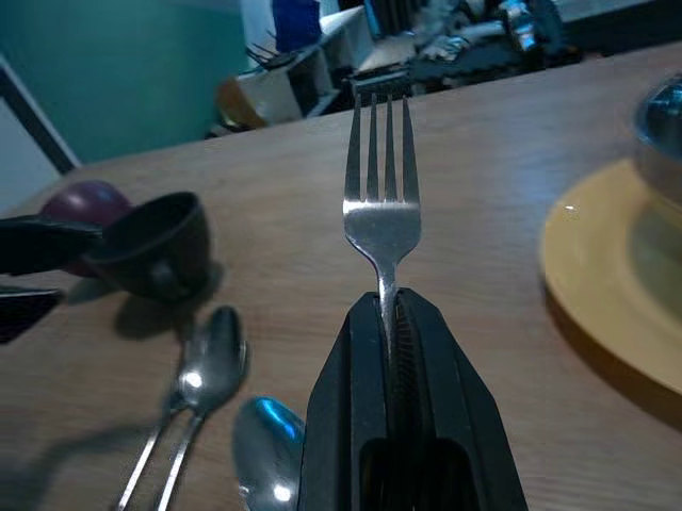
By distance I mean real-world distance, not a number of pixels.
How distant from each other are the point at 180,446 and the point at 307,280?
0.416 ft

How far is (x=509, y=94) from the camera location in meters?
0.46

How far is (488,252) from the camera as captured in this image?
0.26 m

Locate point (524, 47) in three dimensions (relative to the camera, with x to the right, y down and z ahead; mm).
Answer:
(558, -623, 1318)

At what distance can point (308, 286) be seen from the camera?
0.952 ft

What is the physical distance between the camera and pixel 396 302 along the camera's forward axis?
10.5 centimetres

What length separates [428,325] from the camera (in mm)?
85

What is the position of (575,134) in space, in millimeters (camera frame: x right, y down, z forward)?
(188, -94, 347)

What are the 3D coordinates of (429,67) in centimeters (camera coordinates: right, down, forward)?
(32.0, -66.7, 156.8)

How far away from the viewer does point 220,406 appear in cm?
22.8

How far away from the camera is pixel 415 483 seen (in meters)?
0.08

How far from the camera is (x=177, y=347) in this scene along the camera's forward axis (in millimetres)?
279

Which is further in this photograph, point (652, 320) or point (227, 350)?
point (227, 350)

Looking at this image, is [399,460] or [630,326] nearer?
[399,460]

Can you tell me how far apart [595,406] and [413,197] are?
112mm

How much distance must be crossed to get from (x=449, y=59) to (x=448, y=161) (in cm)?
135.5

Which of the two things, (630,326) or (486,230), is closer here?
(630,326)

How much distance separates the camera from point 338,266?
29.9 cm

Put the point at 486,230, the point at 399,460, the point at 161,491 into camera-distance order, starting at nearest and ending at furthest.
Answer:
1. the point at 399,460
2. the point at 161,491
3. the point at 486,230

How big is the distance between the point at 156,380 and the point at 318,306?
0.11 meters

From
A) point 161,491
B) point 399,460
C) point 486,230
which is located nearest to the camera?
point 399,460

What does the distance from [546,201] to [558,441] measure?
170 millimetres

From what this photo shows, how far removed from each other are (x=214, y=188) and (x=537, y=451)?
1.403 ft
